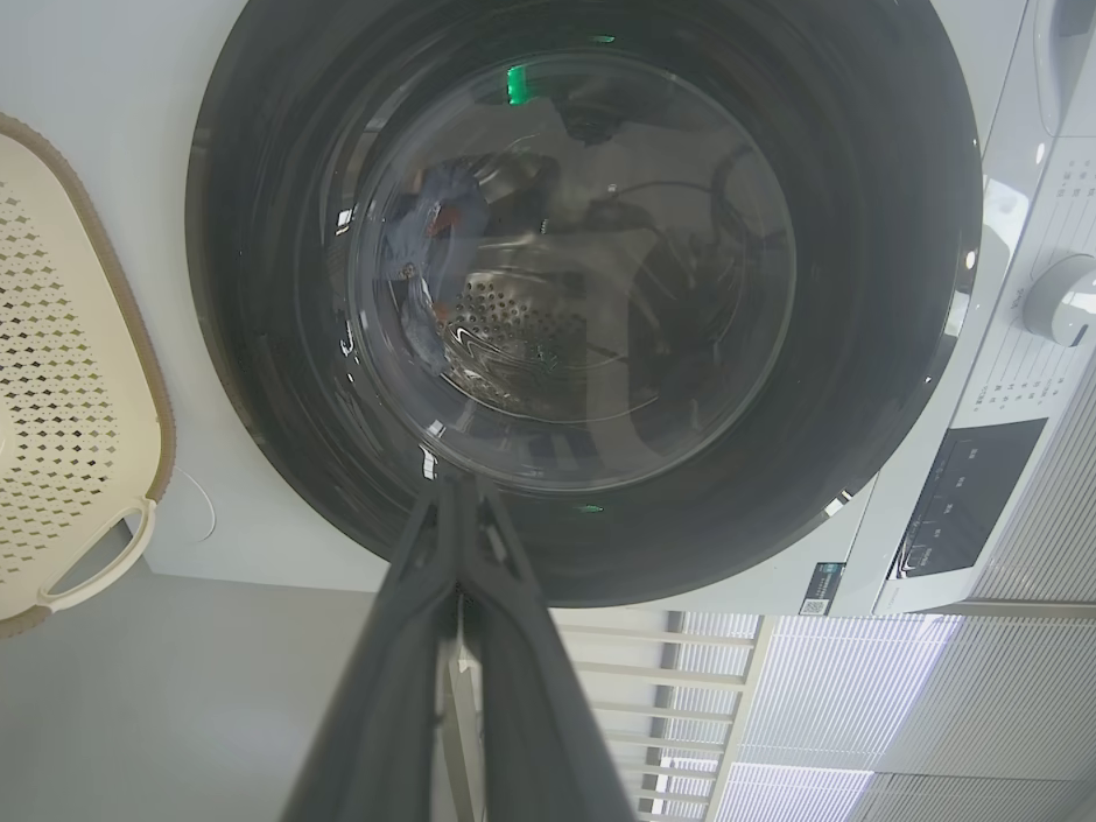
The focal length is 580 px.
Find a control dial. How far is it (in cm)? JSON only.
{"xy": [1075, 301], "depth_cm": 31.1}
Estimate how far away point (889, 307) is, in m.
0.32
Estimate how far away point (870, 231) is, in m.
0.31
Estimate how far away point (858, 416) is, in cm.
34.6
